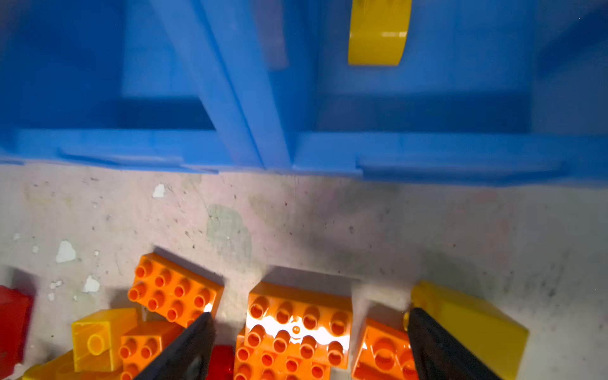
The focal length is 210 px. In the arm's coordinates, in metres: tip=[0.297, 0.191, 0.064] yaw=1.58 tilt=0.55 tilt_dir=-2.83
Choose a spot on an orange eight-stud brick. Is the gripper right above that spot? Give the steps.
Orange eight-stud brick: pixel (298, 316)
Where the gripper would land: (320, 280)
Gap right in the picture ≈ -0.012 m
Gap up in the picture ≈ -0.016 m
Picture right, in the arm's axes = (cos(yaw), sin(yaw)) = (cos(1.58), sin(1.58)) = (-0.009, 1.000)
Picture up, in the arm's axes = (-sin(yaw), cos(yaw)) = (-1.000, -0.009)
Move = gap right × picture right + gap up × picture up = -0.012 × (-0.009, 1.000) + (-0.016) × (-1.000, -0.009) = (0.016, -0.012) m
Goal = tip + move = (0.297, 0.191) + (0.016, -0.012) = (0.313, 0.179) m
Distance to move = √(0.016² + (-0.012)²) = 0.02000 m
Lined up (within 0.02 m)? 0.02000 ≥ 0.02, so no
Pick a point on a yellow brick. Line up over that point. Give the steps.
Yellow brick: pixel (470, 325)
Where the gripper would land: (320, 280)
Gap right in the picture ≈ 0.077 m
Gap up in the picture ≈ -0.008 m
Picture right, in the arm's axes = (cos(yaw), sin(yaw)) = (cos(1.58), sin(1.58)) = (-0.009, 1.000)
Picture up, in the arm's axes = (-sin(yaw), cos(yaw)) = (-1.000, -0.009)
Move = gap right × picture right + gap up × picture up = 0.077 × (-0.009, 1.000) + (-0.008) × (-1.000, -0.009) = (0.007, 0.077) m
Goal = tip + move = (0.297, 0.191) + (0.007, 0.077) = (0.304, 0.268) m
Distance to move = √(0.007² + 0.077²) = 0.077 m
Lined up already (within 0.02 m)? 0.077 ≥ 0.02, so no
